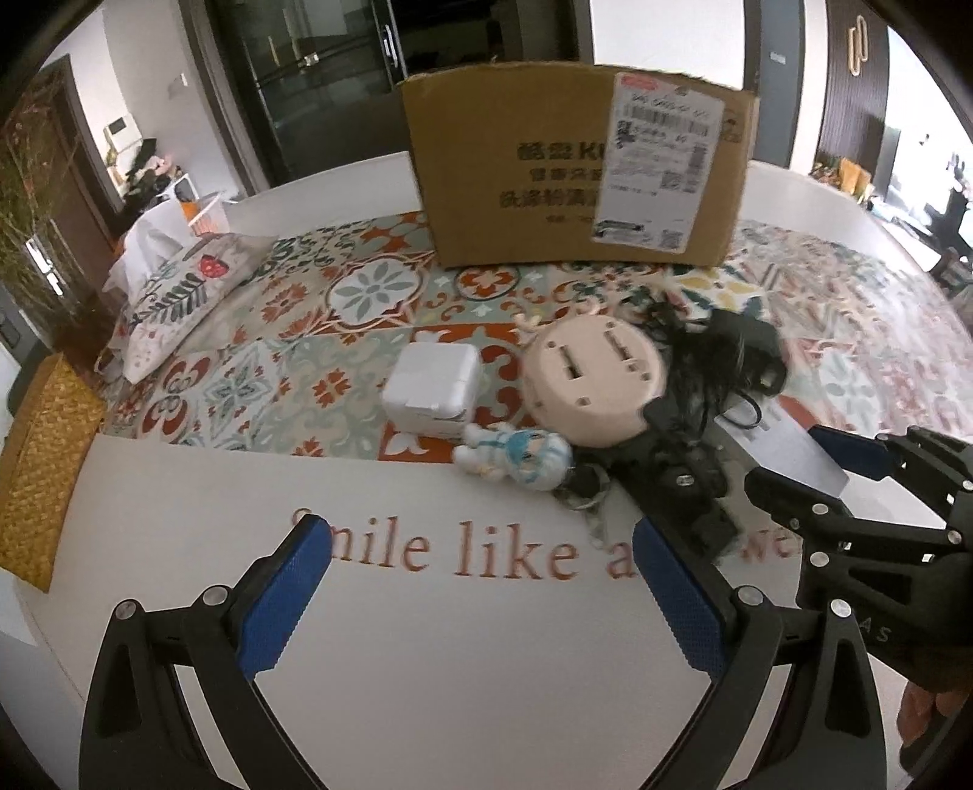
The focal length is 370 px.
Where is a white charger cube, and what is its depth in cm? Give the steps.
Location: (432, 389)
Edges: (422, 436), (438, 342)
Apparent span = sqrt((438 - 422)^2 + (436 - 342)^2) = 95 px
Actual span: about 5.0 cm
Depth = focal length * actual span / apparent span = 370 * 5.0 / 95 = 19.5 cm
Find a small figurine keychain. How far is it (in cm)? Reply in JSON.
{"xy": [517, 453], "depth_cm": 15.7}
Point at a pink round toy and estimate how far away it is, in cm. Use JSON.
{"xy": [593, 389], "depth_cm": 16.0}
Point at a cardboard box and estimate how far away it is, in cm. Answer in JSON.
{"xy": [578, 177], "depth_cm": 20.2}
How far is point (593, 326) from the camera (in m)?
0.18
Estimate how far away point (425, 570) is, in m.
0.16
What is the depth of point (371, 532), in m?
0.17
